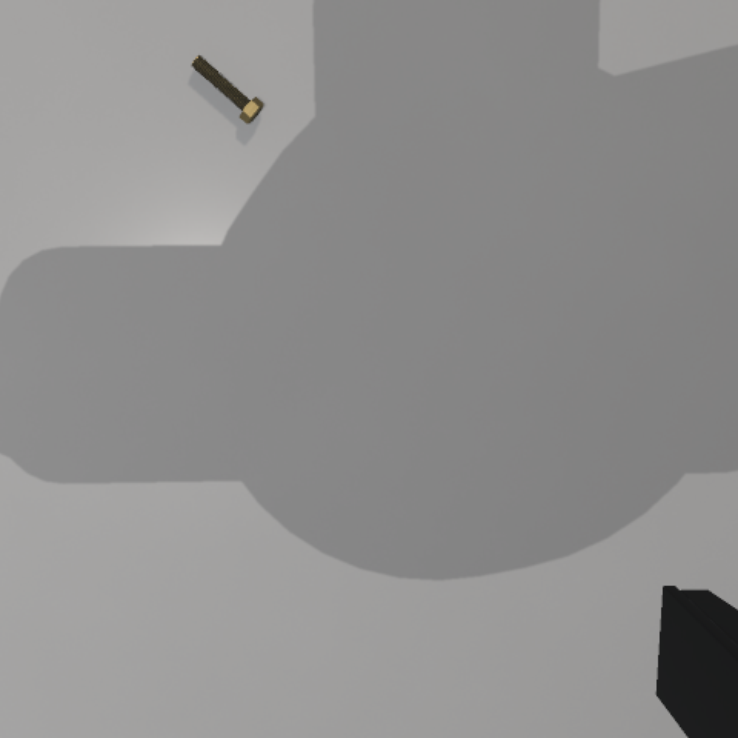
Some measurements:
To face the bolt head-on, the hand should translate 7 millimeters left and 78 millimeters up.
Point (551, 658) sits 120 millimeters from the gripper's fingertips.
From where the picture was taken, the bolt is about 165 millimeters away.
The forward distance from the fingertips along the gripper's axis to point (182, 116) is 83 millimeters.
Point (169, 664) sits 191 millimeters from the camera.
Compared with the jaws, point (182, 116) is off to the left.
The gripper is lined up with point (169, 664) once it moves 24 millimeters left and 50 millimeters down.
